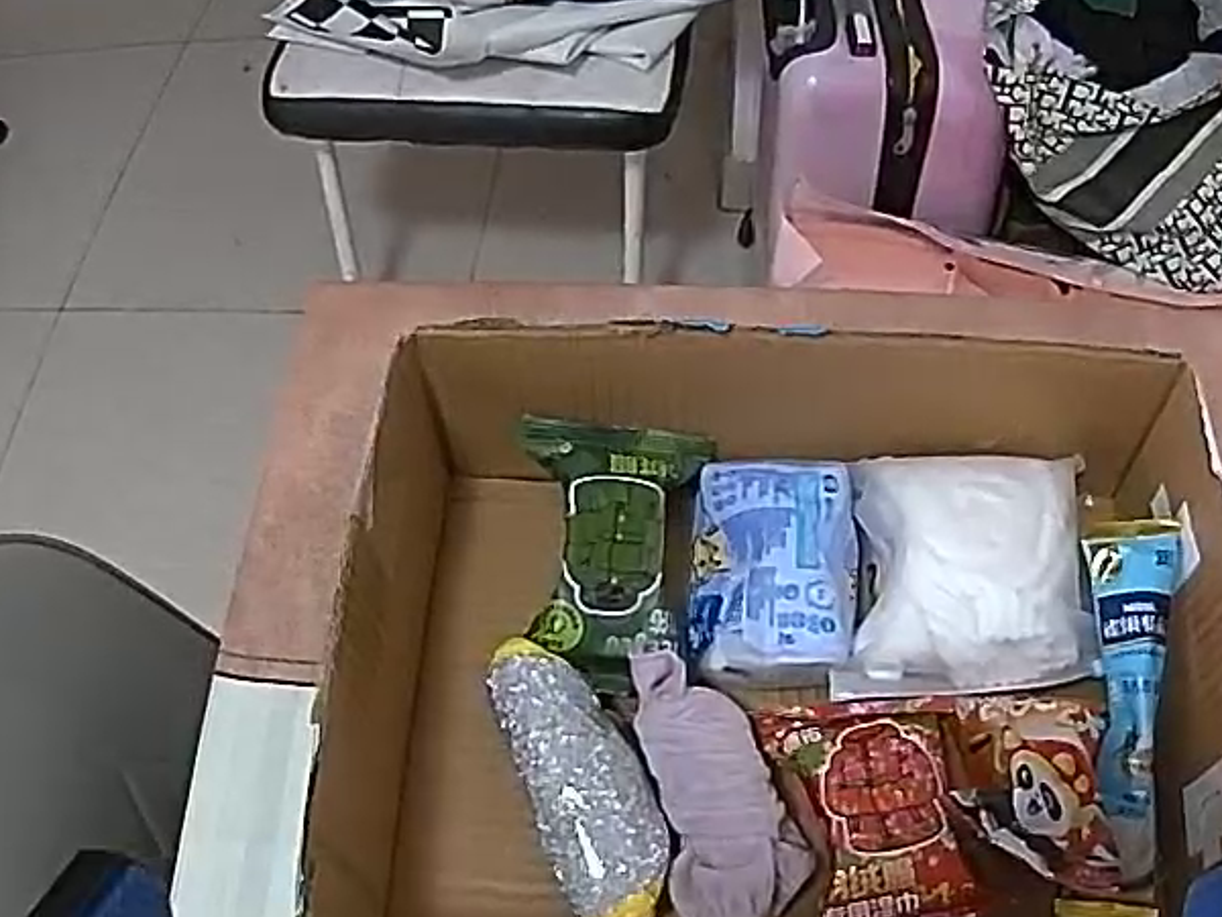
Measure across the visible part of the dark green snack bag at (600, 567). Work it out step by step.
True size ≈ 11.2 cm
Edge pixels: (588, 678), (617, 429)
Size in the image = √((617 - 588)² + (678 - 429)²) = 251 px
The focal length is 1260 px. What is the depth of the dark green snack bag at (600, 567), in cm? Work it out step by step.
Distance from the camera = focal length × true size / size in the image = 1260 × 11.2 / 251 = 56.2 cm
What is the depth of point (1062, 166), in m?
1.209
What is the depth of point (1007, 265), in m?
1.223
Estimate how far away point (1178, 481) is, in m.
0.508
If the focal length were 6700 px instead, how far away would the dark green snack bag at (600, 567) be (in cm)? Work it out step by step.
Distance from the camera = focal length × true size / size in the image = 6700 × 11.2 / 251 = 299.0 cm
